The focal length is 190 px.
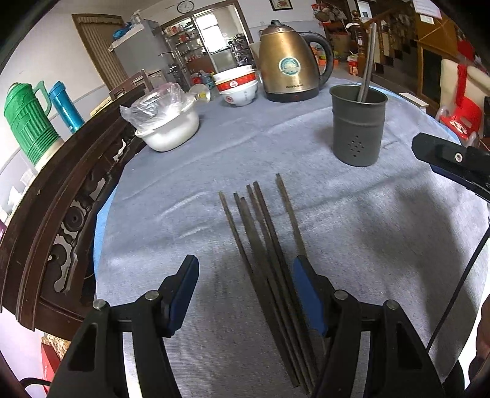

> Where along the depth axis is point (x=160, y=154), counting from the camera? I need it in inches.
Somewhere near 17 inches.
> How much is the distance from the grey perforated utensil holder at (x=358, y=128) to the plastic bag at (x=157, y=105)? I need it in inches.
Estimated: 16 inches.
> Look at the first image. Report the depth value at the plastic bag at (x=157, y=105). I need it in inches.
13 inches or so.
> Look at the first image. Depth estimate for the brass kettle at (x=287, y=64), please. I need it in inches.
It's roughly 13 inches from the lens.
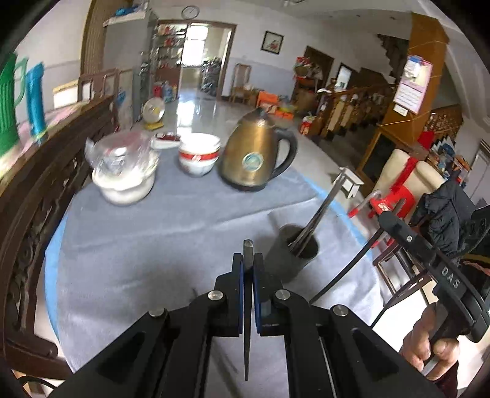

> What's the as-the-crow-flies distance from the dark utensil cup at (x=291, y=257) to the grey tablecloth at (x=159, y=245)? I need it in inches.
~10 inches
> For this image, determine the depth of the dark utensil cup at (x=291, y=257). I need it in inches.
The dark utensil cup at (x=291, y=257) sits about 12 inches away.
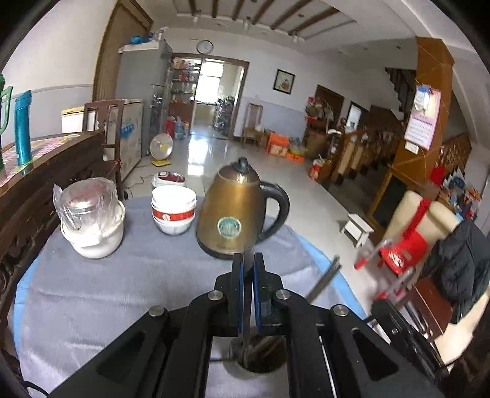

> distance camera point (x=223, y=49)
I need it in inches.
The camera is 120 inches from point (x=223, y=49).
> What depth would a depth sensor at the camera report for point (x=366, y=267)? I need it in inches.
Depth: 56 inches.
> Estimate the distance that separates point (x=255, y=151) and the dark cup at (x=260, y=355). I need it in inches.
About 156 inches.
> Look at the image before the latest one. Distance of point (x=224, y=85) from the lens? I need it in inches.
Somewhere near 145 inches.
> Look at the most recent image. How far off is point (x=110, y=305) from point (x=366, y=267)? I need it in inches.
Best guess: 72 inches.
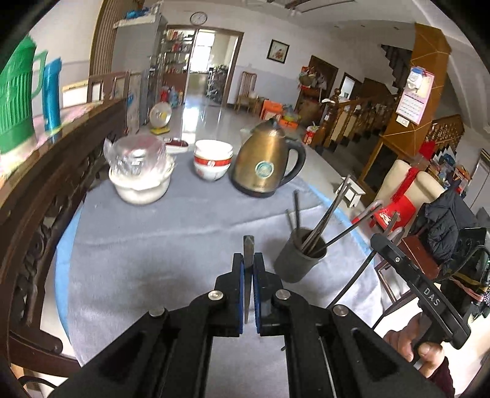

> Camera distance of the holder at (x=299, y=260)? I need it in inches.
13 inches from the camera.
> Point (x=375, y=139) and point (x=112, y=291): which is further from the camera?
Point (x=375, y=139) lies farther out.
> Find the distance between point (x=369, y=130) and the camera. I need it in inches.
Point (x=369, y=130) sits about 110 inches away.
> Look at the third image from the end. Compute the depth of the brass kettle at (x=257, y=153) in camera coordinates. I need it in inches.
It's about 19 inches away.
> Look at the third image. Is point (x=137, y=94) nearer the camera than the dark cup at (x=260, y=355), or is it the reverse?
The dark cup at (x=260, y=355) is closer to the camera.
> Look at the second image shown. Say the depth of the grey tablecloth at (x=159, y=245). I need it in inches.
Roughly 14 inches from the viewpoint.
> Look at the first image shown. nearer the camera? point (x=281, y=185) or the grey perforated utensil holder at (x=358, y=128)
The closer one is the grey perforated utensil holder at (x=358, y=128).
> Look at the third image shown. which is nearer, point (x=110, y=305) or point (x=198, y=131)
Going with point (x=110, y=305).
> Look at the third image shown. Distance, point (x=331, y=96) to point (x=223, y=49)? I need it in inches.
They're about 117 inches apart.
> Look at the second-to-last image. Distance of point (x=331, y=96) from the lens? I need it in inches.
The camera is 155 inches from point (x=331, y=96).
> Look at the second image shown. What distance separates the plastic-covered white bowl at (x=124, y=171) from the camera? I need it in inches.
14 inches, roughly.
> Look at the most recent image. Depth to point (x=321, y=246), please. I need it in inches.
14 inches from the camera.
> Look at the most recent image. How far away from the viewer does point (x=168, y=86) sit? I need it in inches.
Somewhere near 126 inches.
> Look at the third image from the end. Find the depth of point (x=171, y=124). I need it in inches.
Close to 93 inches.
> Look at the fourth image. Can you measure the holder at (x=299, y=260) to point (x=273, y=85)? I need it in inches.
That's roughly 188 inches.
